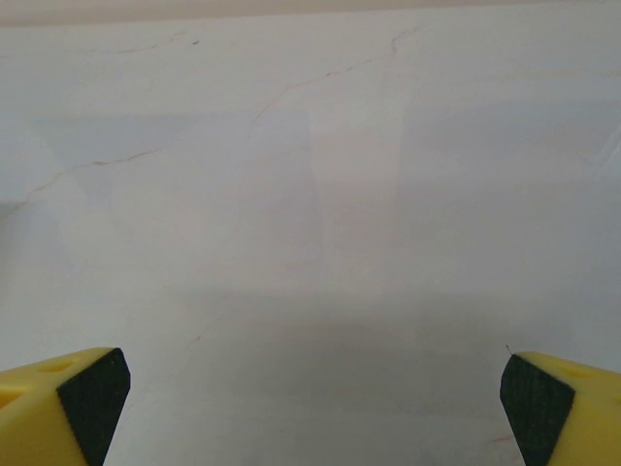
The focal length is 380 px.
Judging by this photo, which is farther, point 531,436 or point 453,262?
point 453,262

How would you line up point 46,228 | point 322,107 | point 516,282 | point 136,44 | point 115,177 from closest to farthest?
point 516,282 < point 46,228 < point 115,177 < point 322,107 < point 136,44

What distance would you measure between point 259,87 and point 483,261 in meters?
0.218

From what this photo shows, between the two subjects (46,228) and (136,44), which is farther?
(136,44)

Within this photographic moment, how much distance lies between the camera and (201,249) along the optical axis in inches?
8.26

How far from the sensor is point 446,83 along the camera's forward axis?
0.287 meters

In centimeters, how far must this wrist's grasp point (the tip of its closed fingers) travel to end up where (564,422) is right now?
5.2

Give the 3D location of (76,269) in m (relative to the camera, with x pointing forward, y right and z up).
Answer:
(0.210, -0.129, -0.020)

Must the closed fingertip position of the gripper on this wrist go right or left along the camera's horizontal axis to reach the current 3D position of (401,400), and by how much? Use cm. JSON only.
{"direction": "right", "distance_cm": 3.6}

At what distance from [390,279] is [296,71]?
21.1 cm

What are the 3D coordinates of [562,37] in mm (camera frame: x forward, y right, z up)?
(313, 210, 162)

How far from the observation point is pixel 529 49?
1.005 ft

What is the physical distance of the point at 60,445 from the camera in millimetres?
72

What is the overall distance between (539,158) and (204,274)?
0.208 m

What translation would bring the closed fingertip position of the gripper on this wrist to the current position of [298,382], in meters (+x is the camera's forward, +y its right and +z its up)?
(0.067, -0.006, -0.030)

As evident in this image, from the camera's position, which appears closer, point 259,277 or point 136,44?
point 259,277

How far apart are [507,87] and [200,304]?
0.261 m

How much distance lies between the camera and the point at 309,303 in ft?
0.603

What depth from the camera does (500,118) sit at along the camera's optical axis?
256 millimetres

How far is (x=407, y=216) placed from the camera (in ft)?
0.695

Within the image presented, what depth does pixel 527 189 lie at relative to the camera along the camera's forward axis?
0.706 feet

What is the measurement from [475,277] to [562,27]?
10.91 inches

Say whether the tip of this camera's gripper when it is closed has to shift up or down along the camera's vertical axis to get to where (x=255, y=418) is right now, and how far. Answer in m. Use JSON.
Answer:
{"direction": "down", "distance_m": 0.042}

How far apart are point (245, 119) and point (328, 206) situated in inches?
4.25

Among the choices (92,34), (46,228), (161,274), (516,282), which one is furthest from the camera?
(92,34)

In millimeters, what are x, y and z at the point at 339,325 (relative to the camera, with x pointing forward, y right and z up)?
(175, 14, -43)

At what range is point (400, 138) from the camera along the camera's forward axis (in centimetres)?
25.3
